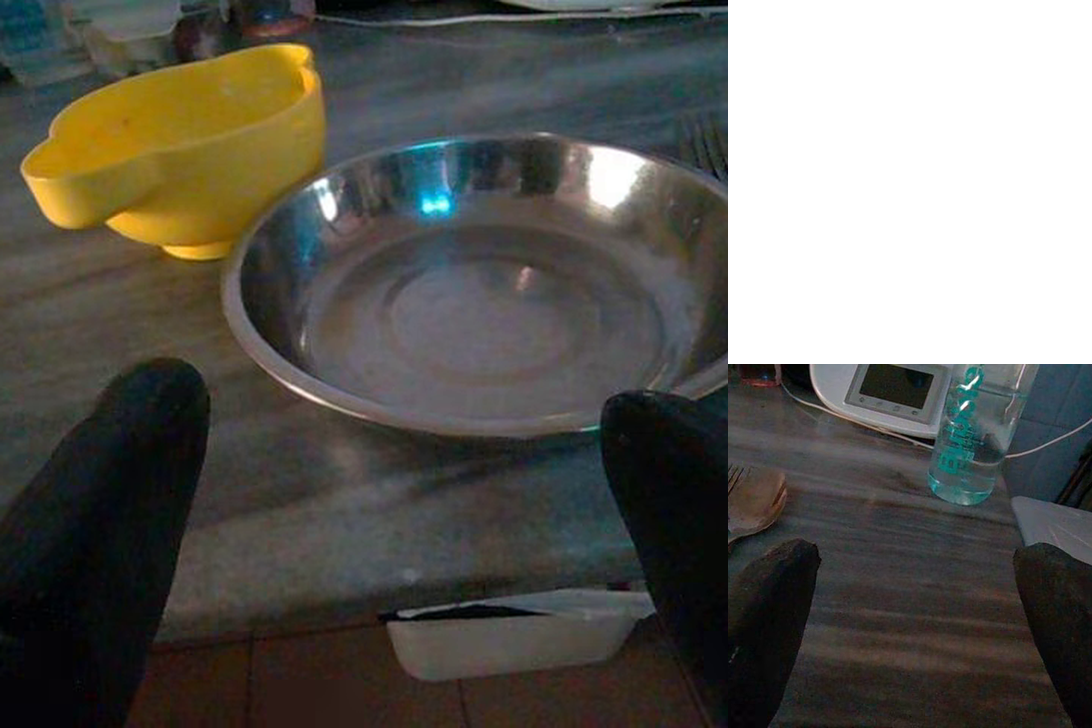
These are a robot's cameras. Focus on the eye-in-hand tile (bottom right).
Measure how far pixel (773, 520) and the spoon at pixel (742, 508) are from each other. 2.3 cm
Measure how far pixel (748, 512) and pixel (806, 509) are from each other. 3.7 cm
Measure how far pixel (1006, 708) and pixel (836, 550) are from each other. 12.1 cm
Measure how far pixel (925, 588) and pixel (948, 666) are from each other. 4.8 cm
For this image, determine the depth of the spoon at pixel (742, 508). 19.8 cm
Would you say pixel (836, 550) is behind pixel (948, 666), depth-wise, from the camera's view? Yes or no? Yes
